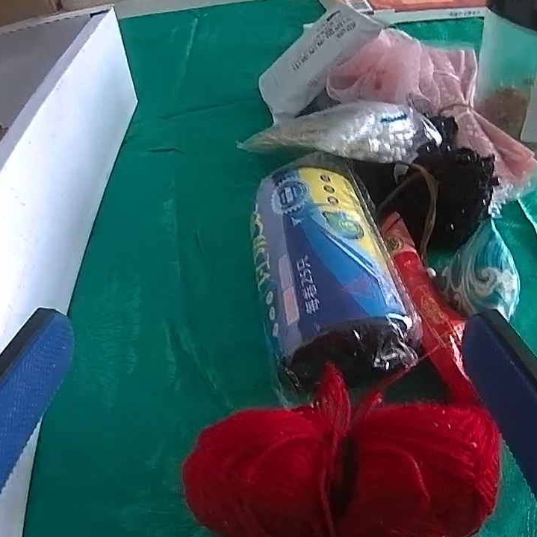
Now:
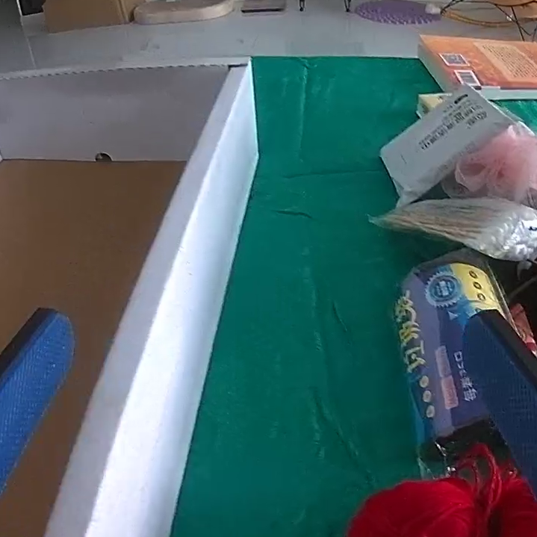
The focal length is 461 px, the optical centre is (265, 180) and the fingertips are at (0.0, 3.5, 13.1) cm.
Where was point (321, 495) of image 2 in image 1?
[177, 432]
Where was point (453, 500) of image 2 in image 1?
[288, 430]
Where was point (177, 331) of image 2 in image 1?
[12, 258]
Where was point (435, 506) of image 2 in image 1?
[268, 436]
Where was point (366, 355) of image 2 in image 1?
[226, 280]
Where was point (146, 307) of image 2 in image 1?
out of view
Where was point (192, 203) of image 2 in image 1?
[21, 134]
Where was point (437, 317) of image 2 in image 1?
[282, 226]
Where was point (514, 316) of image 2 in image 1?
[386, 223]
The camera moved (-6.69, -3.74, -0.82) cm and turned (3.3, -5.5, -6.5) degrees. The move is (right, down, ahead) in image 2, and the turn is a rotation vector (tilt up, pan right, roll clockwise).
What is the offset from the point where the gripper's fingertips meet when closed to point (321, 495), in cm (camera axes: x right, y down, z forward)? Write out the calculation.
Same point in image 1: (177, 432)
Lens distortion: too large to triangulate
Depth by eye: about 19.7 cm
Right of the camera: about 2.9 cm
Down from the camera: about 16.3 cm
Offset = (right, down, depth) - fingertips = (2.9, 16.3, 19.7) - (0.0, 3.5, 13.1) = (2.9, 12.8, 6.6) cm
Is that point where the fingertips would close? no
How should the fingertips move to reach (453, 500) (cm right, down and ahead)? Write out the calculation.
Same point in image 1: (288, 430)
Lens distortion: too large to triangulate
Depth by eye: about 14.4 cm
Right of the camera: about 7.8 cm
Down from the camera: about 13.2 cm
Offset = (right, down, depth) - fingertips = (7.8, 13.2, 14.4) - (0.0, 3.5, 13.1) = (7.8, 9.7, 1.3) cm
Is that point where the fingertips would close? no
